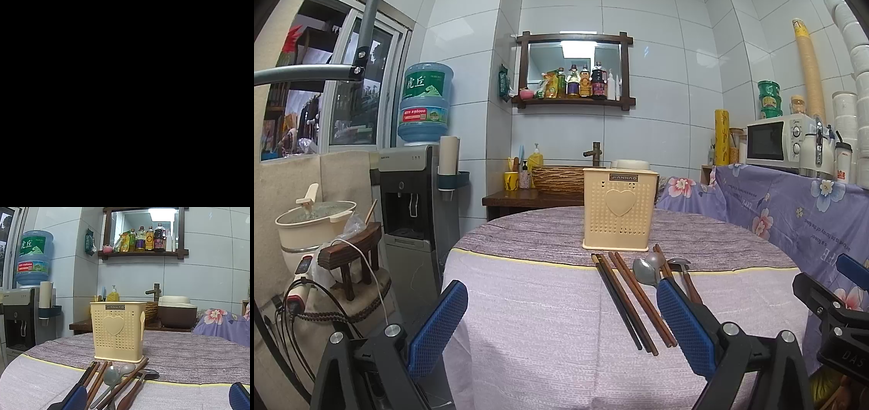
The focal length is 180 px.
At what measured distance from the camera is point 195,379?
1.057ft

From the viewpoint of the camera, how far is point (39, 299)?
105.4 centimetres

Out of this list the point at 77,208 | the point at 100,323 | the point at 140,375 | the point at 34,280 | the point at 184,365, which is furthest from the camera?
the point at 77,208

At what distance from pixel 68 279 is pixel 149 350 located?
91.1 cm

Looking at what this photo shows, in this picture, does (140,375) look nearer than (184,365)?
Yes

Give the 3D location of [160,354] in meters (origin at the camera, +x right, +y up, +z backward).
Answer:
(0.103, -0.136, -0.502)

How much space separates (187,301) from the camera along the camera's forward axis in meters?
0.97

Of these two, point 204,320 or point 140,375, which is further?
point 204,320

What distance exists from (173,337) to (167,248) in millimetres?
886

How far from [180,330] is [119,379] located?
0.72m

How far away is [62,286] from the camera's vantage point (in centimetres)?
125.0

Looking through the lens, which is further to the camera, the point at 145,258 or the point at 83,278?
the point at 145,258

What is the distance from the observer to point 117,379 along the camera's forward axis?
32.7 centimetres

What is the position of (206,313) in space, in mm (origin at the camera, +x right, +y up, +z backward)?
(483, -19, -979)

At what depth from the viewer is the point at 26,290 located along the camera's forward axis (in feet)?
3.27

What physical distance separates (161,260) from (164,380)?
4.150 ft

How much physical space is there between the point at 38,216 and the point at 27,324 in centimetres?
98.7

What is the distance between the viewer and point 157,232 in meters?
1.34

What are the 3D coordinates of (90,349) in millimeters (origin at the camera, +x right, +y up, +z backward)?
(-115, -131, -568)

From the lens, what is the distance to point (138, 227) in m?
1.50

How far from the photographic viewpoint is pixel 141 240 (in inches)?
54.94

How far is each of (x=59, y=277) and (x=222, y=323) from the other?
1143 mm

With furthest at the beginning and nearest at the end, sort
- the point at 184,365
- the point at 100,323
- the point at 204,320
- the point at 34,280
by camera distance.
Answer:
the point at 34,280 > the point at 204,320 > the point at 100,323 > the point at 184,365
